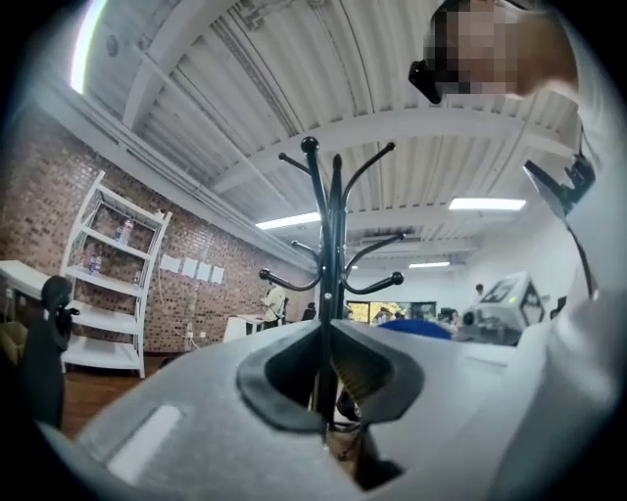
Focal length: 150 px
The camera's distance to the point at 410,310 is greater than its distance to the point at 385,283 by 3.8 m.
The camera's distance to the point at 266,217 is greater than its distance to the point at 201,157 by 1.5 m.
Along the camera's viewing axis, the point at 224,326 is 2.3 m out.
